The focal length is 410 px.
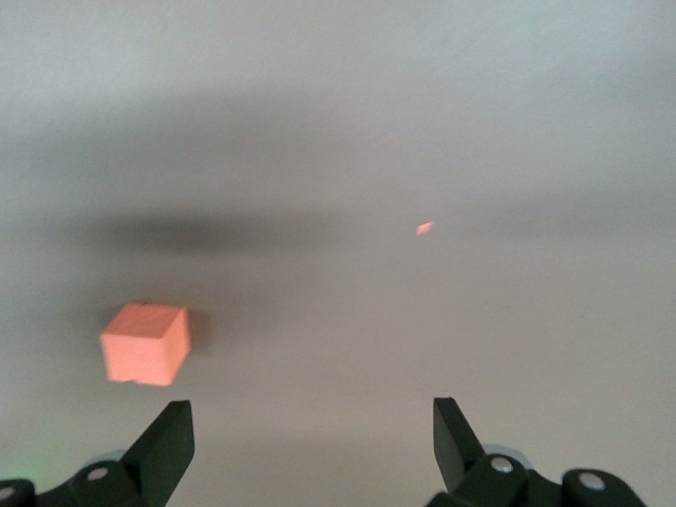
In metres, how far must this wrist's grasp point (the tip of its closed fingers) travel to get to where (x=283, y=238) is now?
0.268

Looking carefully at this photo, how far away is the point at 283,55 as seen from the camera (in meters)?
0.344

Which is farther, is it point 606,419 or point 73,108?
point 606,419

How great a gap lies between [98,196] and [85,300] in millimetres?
131

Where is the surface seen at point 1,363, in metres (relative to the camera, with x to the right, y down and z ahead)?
(-0.424, 0.136, 0.506)

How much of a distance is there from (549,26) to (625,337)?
0.335 metres

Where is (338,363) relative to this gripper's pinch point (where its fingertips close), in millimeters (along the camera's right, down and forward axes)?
(8, 68, 318)

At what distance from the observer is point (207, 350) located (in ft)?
1.583

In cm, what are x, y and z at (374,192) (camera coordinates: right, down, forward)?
(3.2, -6.0, 39.2)

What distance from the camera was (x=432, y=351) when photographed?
46.8 centimetres

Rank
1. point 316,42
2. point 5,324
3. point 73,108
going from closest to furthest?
point 316,42 < point 73,108 < point 5,324

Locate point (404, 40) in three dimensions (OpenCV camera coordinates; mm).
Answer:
(52, -177, 335)

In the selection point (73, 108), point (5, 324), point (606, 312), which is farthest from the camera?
point (5, 324)

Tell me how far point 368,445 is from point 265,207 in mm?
345

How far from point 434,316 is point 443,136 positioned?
19.2 cm

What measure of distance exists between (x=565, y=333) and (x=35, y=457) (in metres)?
0.728

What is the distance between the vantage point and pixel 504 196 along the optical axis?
0.388 metres

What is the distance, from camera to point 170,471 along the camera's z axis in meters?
0.130

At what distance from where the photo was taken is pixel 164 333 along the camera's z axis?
16.39 inches

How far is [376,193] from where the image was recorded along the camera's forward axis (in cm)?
39.3

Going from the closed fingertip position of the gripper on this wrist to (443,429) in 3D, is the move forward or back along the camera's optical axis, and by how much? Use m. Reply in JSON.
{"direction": "back", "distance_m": 0.029}

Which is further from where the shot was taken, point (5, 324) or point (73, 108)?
point (5, 324)

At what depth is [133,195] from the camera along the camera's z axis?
1.326 ft

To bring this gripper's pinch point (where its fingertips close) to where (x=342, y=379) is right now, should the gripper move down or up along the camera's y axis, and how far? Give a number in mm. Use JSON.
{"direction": "down", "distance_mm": 90}

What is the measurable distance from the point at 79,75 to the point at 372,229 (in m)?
0.298

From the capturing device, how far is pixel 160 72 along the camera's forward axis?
0.354 m
